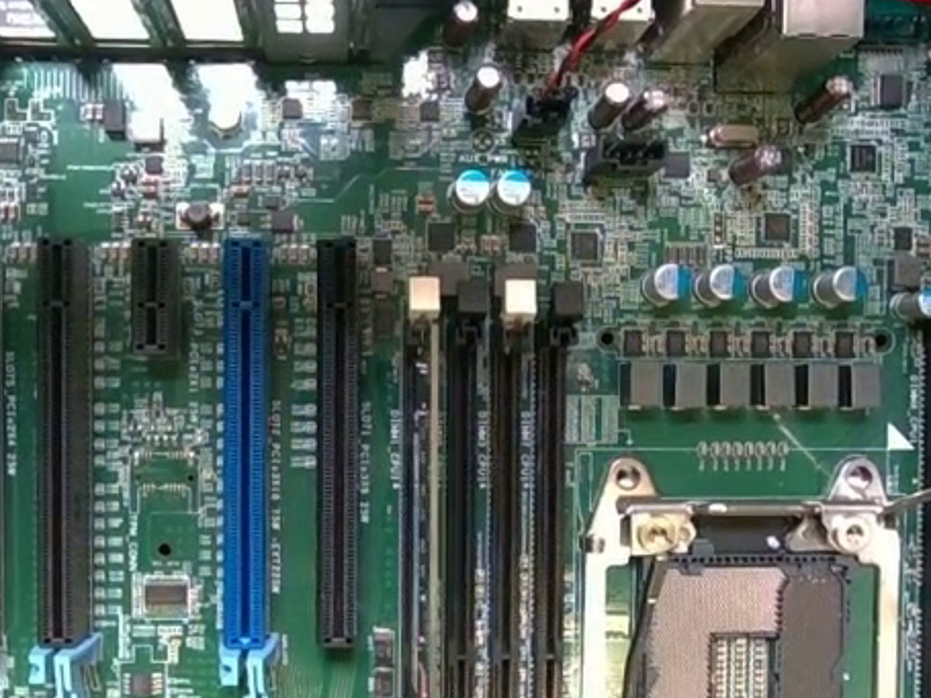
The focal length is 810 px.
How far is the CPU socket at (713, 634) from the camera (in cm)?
19.8
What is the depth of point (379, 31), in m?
0.185
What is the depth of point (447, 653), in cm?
18.6
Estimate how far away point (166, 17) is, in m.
0.166
